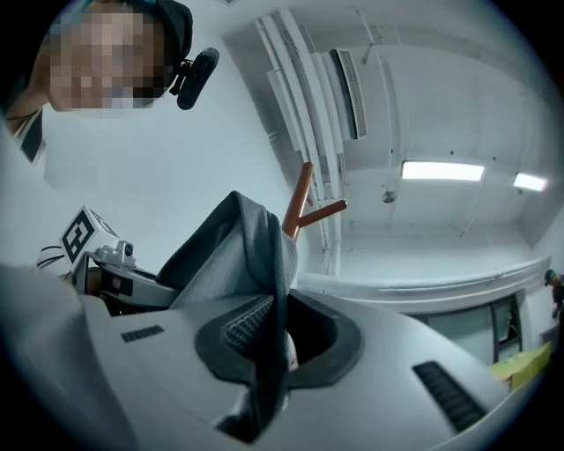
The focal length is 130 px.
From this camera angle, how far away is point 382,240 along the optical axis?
1.813 metres

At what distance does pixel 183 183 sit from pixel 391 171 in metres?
2.121

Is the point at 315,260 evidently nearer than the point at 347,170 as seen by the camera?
No

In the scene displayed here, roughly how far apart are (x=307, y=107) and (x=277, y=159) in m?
0.555

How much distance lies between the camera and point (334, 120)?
3.027ft

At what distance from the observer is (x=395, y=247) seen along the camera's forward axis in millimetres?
1646

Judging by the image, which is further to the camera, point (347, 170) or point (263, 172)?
point (347, 170)

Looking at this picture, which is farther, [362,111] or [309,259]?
[309,259]

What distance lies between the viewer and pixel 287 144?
144.7 cm

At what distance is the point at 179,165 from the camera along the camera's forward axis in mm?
473

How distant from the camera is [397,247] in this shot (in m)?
1.627

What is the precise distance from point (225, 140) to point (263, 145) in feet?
1.368

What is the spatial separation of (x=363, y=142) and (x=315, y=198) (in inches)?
36.78

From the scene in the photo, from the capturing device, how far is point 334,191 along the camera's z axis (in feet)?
4.491

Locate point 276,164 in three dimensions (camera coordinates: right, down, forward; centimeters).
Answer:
(-6.2, -59.4, 122.3)

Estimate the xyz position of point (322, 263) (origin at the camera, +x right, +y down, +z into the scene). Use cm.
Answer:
(59.2, 56.7, 186.1)

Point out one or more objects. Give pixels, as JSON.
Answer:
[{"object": "garment", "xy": [239, 247]}]

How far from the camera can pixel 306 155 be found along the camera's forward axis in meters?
1.178
